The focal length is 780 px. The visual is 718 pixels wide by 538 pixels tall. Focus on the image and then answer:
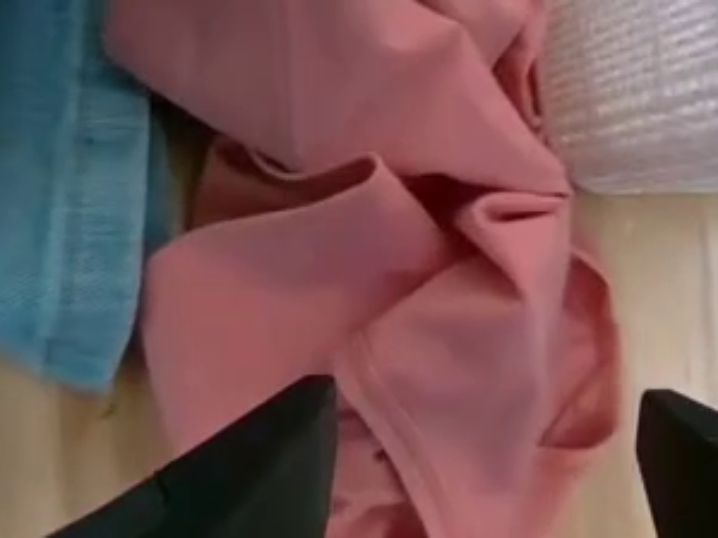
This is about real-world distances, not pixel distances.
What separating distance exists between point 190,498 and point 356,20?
3.51 inches

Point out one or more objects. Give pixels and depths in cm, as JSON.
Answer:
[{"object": "pink garment", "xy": [371, 226], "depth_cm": 15.4}]

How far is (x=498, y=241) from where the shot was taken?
14.8 cm

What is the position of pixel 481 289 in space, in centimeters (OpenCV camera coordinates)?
(2.5, 0.4, 15.3)

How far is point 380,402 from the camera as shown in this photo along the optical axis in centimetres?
15.7

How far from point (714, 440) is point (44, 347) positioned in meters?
0.13

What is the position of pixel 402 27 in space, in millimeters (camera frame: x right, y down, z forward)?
(8, -41, 133)

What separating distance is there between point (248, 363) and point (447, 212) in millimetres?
52

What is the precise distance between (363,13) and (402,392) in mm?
73

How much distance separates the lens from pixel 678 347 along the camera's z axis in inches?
10.26

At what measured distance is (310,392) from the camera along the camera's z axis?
3.89 inches

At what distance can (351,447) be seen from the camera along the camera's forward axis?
6.51 inches

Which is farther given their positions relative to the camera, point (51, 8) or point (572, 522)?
point (572, 522)

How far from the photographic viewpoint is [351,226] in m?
0.15

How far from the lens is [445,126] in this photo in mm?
146

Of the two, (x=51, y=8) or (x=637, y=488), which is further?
(x=637, y=488)

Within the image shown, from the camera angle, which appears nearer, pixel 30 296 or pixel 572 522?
pixel 30 296

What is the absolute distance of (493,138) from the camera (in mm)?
148
